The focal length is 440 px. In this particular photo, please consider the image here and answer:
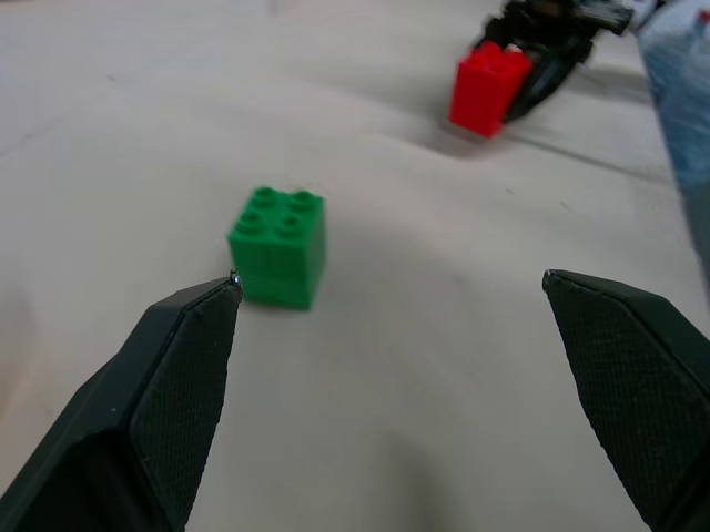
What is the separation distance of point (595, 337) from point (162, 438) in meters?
0.076

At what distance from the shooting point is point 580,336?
0.285 feet

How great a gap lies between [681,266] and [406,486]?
0.581 ft

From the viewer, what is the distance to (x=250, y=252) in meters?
0.160

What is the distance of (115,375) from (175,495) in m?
0.021

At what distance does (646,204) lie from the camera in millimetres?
245

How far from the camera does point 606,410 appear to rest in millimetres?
78

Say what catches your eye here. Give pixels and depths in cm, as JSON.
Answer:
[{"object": "green cube", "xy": [279, 247], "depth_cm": 15.7}, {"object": "red cube", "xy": [488, 90], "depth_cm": 24.4}]

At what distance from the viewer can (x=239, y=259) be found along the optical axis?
0.537 ft

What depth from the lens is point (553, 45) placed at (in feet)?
0.890

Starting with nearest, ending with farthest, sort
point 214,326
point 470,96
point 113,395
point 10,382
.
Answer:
point 113,395 → point 214,326 → point 10,382 → point 470,96

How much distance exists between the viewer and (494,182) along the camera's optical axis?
255 mm

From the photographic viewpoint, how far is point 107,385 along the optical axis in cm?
6.0

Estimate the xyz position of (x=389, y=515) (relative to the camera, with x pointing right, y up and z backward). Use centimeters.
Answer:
(1.0, -7.1, -12.4)

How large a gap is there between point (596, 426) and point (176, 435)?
0.074 meters

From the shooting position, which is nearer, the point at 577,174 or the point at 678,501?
the point at 678,501

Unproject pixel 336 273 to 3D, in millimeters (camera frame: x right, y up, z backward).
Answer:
(-8, -2, -198)

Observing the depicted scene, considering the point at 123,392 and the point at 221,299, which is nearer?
the point at 123,392
